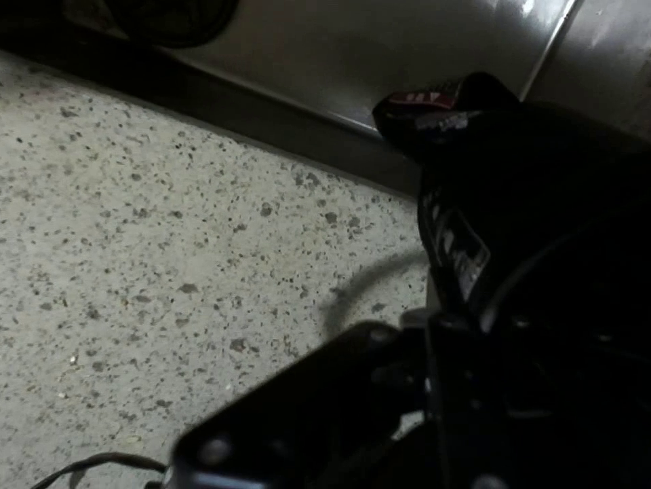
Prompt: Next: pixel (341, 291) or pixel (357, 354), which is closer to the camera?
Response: pixel (357, 354)

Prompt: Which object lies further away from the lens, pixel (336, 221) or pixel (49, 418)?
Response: pixel (49, 418)

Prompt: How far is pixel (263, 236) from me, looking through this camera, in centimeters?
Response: 33.2

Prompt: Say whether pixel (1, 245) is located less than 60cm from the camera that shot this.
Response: Yes.

